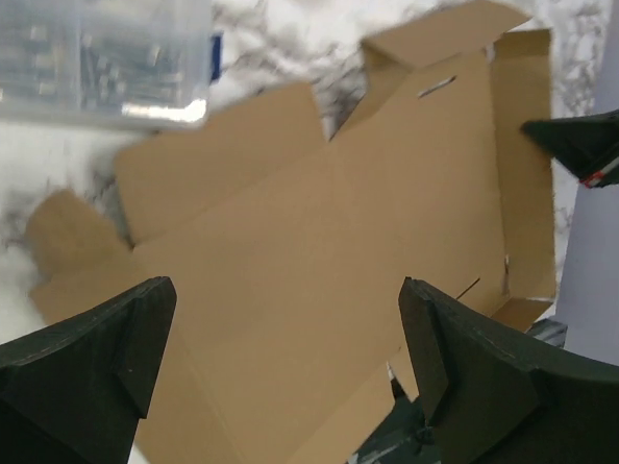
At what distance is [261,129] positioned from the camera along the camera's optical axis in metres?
0.300

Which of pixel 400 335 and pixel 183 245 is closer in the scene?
pixel 183 245

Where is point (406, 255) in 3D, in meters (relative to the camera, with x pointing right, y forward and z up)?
(0.102, 0.431, -0.025)

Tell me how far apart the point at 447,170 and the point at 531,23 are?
0.795 feet

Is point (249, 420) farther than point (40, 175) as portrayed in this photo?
Yes

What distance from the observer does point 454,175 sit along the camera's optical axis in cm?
46.0

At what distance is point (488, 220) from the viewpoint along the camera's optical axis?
516 millimetres

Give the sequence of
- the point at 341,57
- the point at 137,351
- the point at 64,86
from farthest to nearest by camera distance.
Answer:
the point at 341,57
the point at 64,86
the point at 137,351

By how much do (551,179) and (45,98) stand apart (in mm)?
504

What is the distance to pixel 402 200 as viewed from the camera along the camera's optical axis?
414 mm

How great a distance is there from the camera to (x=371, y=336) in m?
0.413

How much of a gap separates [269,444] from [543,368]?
13.00 inches

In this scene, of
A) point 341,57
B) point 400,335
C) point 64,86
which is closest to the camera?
point 64,86

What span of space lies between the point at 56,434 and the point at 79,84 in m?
0.210

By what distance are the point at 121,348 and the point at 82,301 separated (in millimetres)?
153

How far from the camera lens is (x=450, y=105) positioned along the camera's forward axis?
43.7 centimetres

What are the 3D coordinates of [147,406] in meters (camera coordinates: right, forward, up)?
(-0.049, 0.121, -0.052)

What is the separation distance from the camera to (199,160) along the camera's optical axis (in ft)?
0.896

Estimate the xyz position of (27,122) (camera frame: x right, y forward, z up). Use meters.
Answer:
(-0.155, 0.221, 0.060)

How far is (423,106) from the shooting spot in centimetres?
41.1

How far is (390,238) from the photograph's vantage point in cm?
41.2

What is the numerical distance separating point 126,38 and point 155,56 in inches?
0.74

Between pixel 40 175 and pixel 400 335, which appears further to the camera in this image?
pixel 400 335
